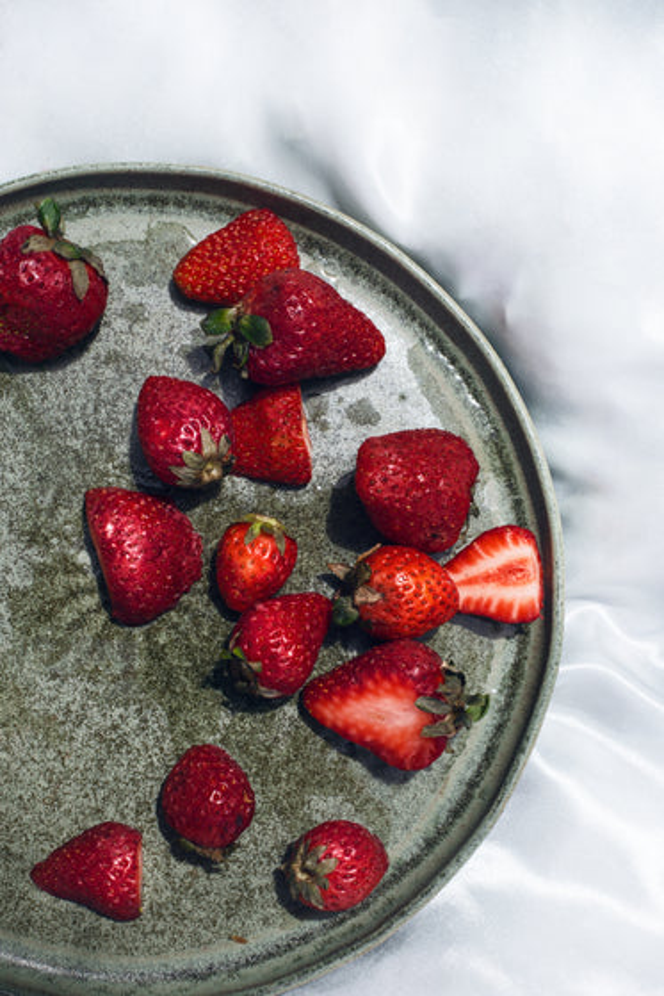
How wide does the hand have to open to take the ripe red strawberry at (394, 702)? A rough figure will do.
The span of the ripe red strawberry at (394, 702) from edge to edge is 35 millimetres.
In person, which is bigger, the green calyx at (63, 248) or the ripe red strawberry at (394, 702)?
The larger object between the green calyx at (63, 248) and the ripe red strawberry at (394, 702) turns out to be the ripe red strawberry.
